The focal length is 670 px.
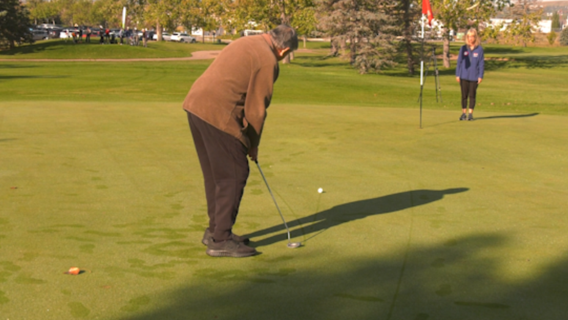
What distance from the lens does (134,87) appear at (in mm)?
26858

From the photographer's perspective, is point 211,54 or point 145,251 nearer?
point 145,251

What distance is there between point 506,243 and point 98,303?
3415 millimetres

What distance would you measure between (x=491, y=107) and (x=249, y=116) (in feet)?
53.3

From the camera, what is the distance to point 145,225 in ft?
20.4

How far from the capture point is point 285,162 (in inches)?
373

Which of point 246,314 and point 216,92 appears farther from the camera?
point 216,92

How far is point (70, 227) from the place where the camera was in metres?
6.09

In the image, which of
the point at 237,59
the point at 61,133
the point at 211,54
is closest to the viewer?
the point at 237,59

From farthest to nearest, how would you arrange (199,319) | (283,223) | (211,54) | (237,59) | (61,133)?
(211,54)
(61,133)
(283,223)
(237,59)
(199,319)

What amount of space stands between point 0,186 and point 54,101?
10713 mm

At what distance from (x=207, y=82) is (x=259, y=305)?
73.0 inches

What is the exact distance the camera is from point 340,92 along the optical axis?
2686cm

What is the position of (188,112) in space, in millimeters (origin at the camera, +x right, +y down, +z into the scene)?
(-782, -384, 5482)

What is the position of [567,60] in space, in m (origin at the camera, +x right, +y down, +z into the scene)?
(24.63, -8.62, 58.29)

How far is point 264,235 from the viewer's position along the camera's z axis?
6.09 m

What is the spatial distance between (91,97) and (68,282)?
1695 centimetres

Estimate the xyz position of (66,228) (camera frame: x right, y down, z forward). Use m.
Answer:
(-1.96, 0.62, 6.06)

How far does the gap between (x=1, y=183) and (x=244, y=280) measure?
425cm

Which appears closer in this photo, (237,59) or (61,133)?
(237,59)

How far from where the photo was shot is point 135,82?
1158 inches

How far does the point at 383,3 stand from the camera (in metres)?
41.4

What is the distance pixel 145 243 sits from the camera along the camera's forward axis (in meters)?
5.66
